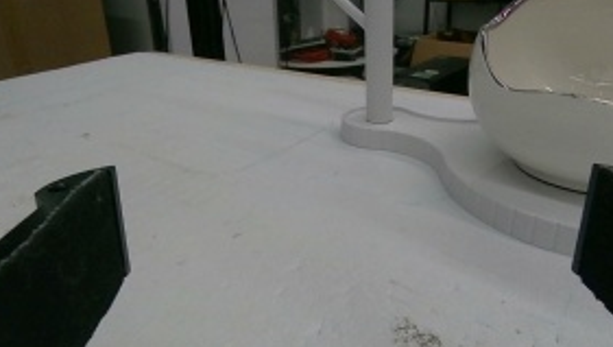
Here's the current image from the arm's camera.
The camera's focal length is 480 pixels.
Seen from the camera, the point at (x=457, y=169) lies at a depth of 0.284 meters.
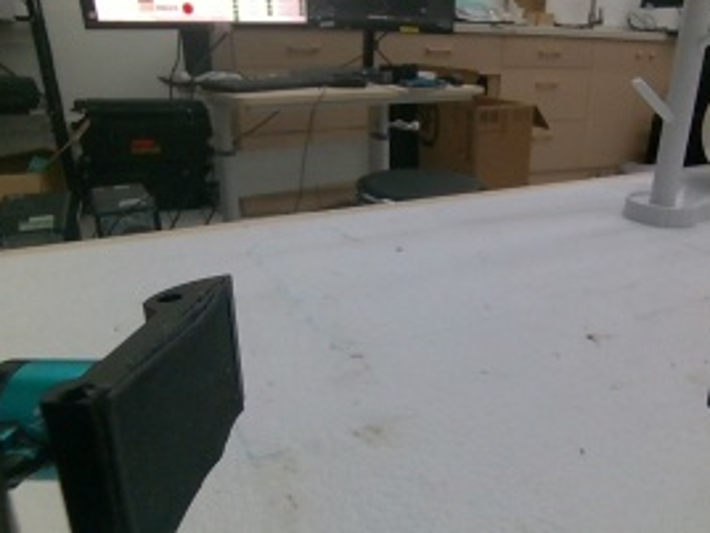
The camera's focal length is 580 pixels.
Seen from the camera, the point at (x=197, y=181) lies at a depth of 2.095 meters.
